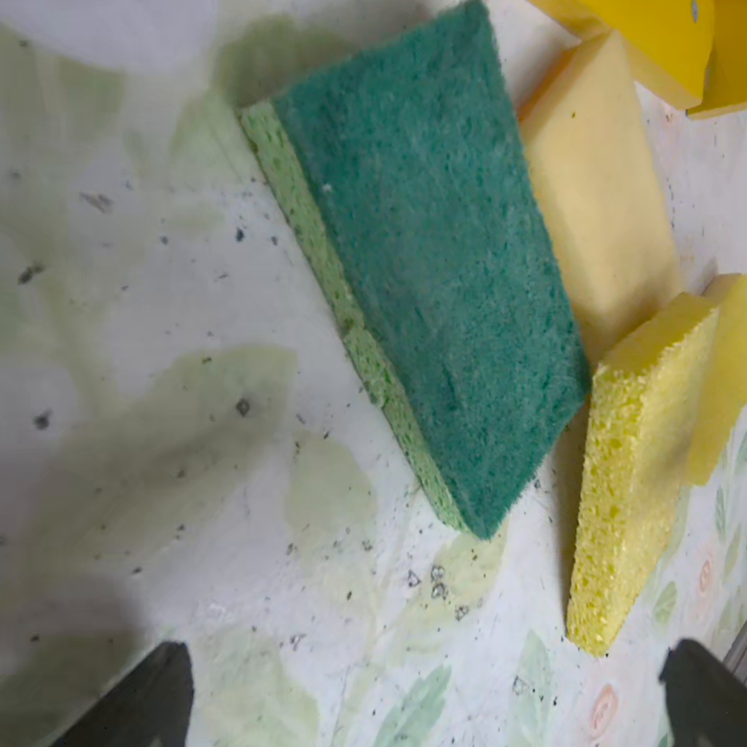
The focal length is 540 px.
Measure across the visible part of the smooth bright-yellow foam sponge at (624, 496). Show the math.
Real size ≈ 13.1 cm
Edge pixels: (590, 652), (666, 306)
Apparent size = √((666 - 590)² + (652 - 306)²) = 354 px
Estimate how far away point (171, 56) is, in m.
0.10
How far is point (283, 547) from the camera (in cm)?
12.4
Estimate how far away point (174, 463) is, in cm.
10.5
